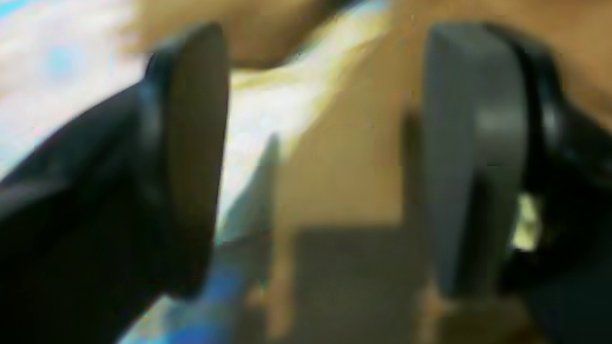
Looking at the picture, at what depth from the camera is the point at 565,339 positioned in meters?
0.089

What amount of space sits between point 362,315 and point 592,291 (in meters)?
0.128

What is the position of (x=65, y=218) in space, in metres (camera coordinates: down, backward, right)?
(0.005, -0.077, -0.027)

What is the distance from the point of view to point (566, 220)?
0.279 feet

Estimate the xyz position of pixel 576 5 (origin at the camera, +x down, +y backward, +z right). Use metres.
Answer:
(-0.055, -0.200, 0.089)

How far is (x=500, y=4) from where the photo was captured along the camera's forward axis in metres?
0.202

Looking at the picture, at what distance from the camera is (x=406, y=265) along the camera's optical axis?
20.2cm

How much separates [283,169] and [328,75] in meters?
0.034

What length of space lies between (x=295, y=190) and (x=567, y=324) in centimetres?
13.0

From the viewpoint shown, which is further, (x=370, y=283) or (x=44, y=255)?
(x=370, y=283)

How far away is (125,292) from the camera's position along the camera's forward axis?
9.2 cm

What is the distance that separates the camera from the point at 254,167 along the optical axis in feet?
0.705

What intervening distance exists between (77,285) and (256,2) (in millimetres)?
145

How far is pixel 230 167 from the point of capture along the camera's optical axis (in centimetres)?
21.6

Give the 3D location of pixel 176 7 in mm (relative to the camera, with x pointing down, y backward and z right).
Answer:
(-55, -211, -43)

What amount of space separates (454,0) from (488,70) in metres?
0.127

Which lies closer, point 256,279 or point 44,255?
point 44,255

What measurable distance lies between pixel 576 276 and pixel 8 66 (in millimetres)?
202

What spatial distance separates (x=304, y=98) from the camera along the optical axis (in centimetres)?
21.4

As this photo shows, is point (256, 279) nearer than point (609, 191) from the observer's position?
No

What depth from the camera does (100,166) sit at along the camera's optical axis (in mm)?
84
